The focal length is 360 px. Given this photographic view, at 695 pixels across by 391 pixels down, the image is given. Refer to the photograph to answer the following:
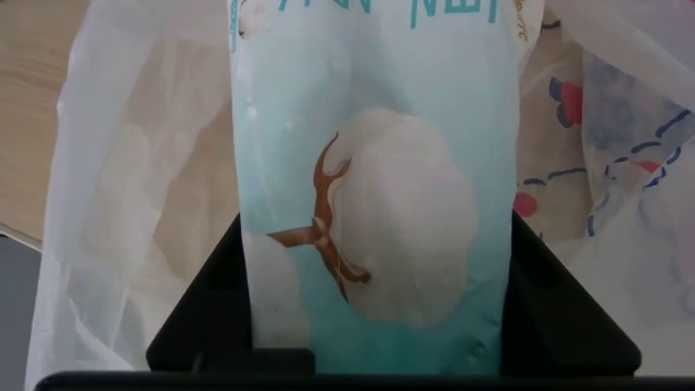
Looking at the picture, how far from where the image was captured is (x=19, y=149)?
26.7cm

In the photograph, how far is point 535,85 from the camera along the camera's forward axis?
182mm

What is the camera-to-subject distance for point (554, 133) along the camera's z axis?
0.174 metres

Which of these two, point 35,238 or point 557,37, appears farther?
point 35,238

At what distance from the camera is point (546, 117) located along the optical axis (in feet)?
0.581

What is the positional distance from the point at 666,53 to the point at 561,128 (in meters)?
0.047

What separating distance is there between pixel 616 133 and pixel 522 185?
0.144 feet

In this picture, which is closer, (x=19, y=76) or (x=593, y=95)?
(x=593, y=95)

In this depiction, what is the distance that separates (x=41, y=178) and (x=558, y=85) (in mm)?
332

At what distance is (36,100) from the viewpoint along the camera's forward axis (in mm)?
289

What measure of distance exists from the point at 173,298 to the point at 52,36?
0.295 meters

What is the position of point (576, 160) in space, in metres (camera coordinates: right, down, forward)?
(0.109, -0.018, 0.169)

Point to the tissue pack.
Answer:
[376, 217]

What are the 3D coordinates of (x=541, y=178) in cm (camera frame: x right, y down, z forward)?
(9.4, -0.9, 17.2)

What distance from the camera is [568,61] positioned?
17.2 cm

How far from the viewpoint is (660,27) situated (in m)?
0.154

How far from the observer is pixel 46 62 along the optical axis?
310 mm
